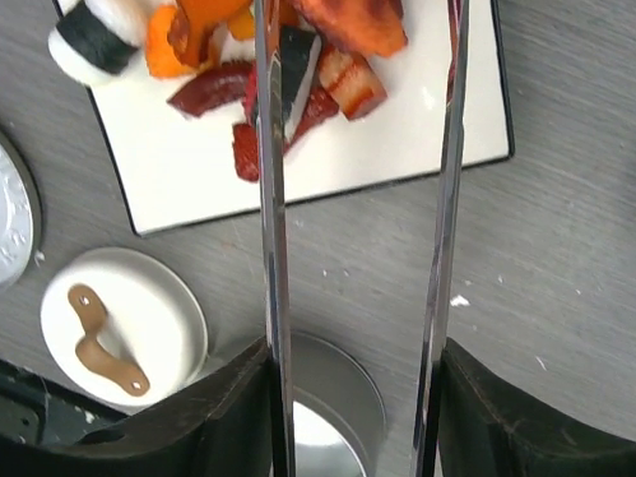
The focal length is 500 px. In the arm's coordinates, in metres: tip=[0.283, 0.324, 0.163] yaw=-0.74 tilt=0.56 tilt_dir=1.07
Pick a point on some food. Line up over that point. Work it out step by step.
Food: at (347, 13)
Going straight down, the gripper lands at: (398, 233)
Offset right in the image ≈ -0.021 m
Offset up in the image ≈ 0.107 m
Image right, in the arm's axes = (cos(yaw), sin(yaw)) = (cos(-0.74), sin(-0.74)) = (0.738, -0.674)
Image up, in the arm's axes = (-sin(yaw), cos(yaw)) = (0.674, 0.738)
Move = offset right * image right + offset up * image up = -0.021 * (0.738, -0.674) + 0.107 * (0.674, 0.738) = (0.057, 0.093) m
Goal = tip + move = (0.283, 0.324) + (0.057, 0.093) = (0.340, 0.417) m
Distance to move = sqrt(0.057^2 + 0.093^2) = 0.109 m
Lined up before the move (within 0.02 m)? 0.109 >= 0.02, so no
